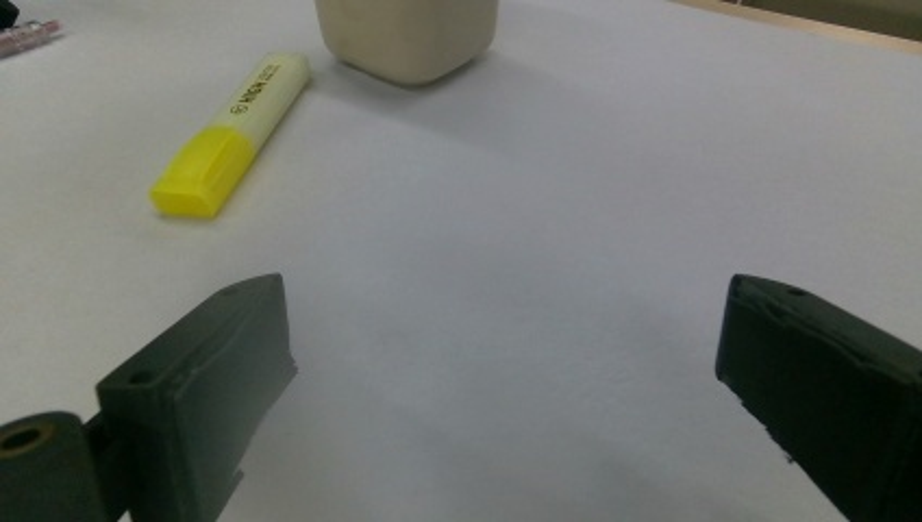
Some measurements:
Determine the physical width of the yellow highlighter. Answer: 2.2 centimeters
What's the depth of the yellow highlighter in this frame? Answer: 17.1 centimeters
